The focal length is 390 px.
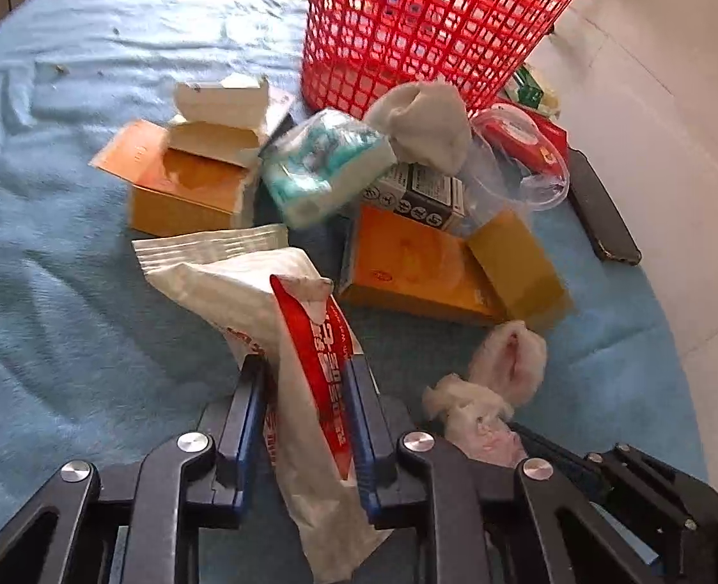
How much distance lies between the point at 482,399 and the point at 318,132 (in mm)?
139

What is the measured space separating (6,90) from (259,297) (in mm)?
298

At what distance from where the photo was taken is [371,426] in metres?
0.09

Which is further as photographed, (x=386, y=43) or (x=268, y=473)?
(x=386, y=43)

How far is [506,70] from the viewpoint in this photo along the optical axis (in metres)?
0.22

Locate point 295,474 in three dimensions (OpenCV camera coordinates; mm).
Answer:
(-16, 51, 101)

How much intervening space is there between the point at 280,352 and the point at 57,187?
171mm

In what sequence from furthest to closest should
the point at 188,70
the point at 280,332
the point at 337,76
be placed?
the point at 188,70 → the point at 337,76 → the point at 280,332

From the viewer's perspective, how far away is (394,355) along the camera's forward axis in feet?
0.62

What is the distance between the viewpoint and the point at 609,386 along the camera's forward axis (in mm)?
234

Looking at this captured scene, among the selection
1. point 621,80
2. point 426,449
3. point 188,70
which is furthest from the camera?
point 621,80

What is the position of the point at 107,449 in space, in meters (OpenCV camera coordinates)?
(-0.094, 0.064, 0.120)

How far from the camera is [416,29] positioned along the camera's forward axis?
0.18 m

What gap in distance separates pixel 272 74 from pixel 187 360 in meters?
0.25

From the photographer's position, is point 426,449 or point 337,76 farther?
point 337,76

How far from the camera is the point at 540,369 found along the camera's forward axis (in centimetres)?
16.2

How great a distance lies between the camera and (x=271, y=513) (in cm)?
13.2

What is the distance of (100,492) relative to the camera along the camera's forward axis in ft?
0.19

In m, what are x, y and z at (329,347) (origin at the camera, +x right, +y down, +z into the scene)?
(-0.008, 0.016, 0.111)

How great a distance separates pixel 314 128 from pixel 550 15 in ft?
0.55

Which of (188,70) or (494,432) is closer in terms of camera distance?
(494,432)

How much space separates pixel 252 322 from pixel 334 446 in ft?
0.14

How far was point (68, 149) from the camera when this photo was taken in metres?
0.18
